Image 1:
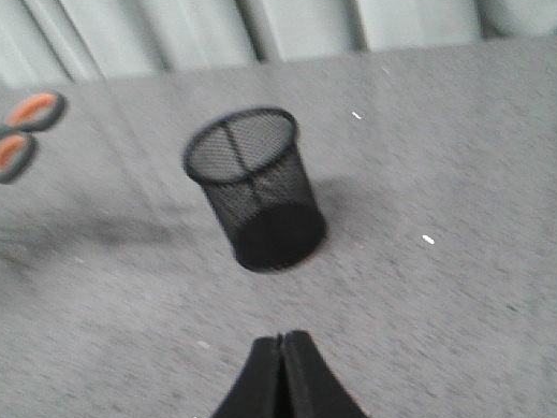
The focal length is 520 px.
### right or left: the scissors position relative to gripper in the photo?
Left

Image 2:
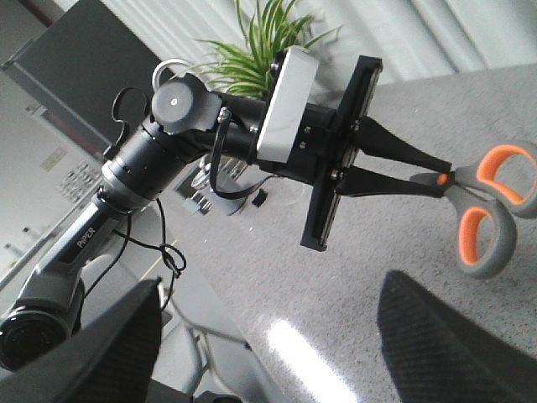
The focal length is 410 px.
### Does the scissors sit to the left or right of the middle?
Right

